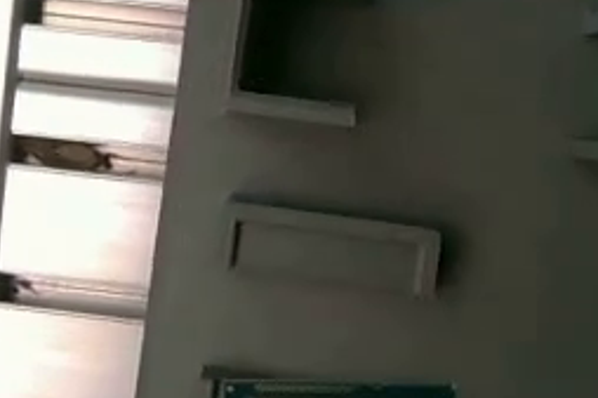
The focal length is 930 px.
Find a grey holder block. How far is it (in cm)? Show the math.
Pixel: (281, 243)
Endpoints: (227, 237), (435, 263)
Apparent span = √((435 - 227)² + (263 - 237)²) = 210 px
Real span ≈ 5.5 cm
Depth = focal length × real span / apparent span = 930 × 5.5 / 210 = 24.4 cm
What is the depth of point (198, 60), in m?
0.257
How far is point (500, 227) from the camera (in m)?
0.254
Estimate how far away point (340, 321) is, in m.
0.254
